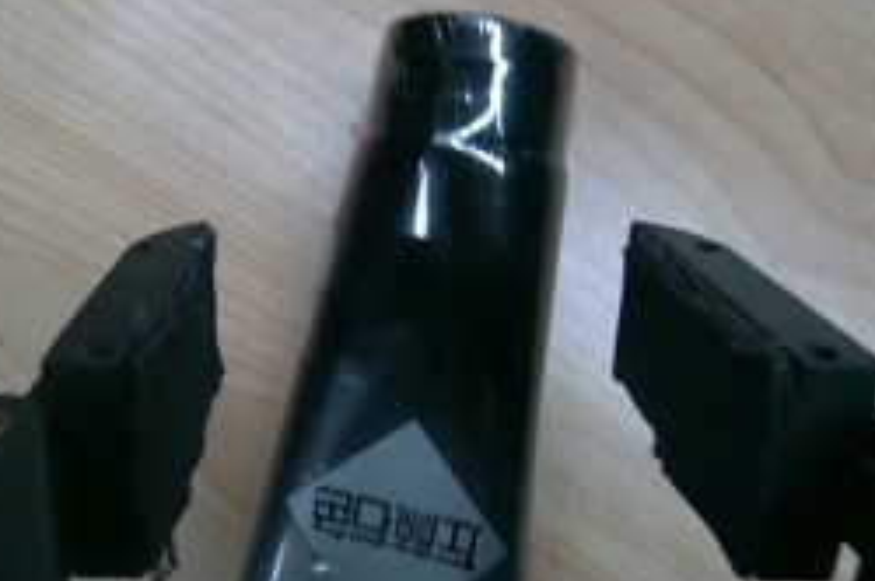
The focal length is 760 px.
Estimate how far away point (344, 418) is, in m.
0.122
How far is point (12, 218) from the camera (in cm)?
16.5
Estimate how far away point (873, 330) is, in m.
0.157
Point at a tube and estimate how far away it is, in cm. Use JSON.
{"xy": [383, 572], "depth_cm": 11.8}
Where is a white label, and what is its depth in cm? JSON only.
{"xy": [386, 516], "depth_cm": 11.9}
